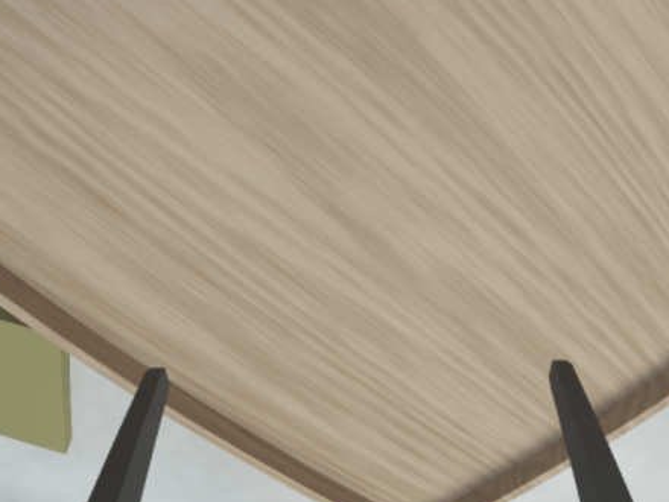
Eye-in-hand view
The camera's distance to the tray at 338,151 comes out to 17 cm.
Of the spot at pixel 636,470 and the spot at pixel 146,207, the camera is closer to the spot at pixel 146,207.
As the crow flies, the tray at 338,151 to the spot at pixel 163,303 is 7 cm.
In this image, the depth of the spot at pixel 69,446 is roughly 24 cm.
Seen from the camera, of the spot at pixel 338,440 and the spot at pixel 163,303 the further one is the spot at pixel 338,440.
The range from the camera to the spot at pixel 428,367 is 21 cm.
The distance from the camera to the spot at pixel 247,332 is 20 cm.
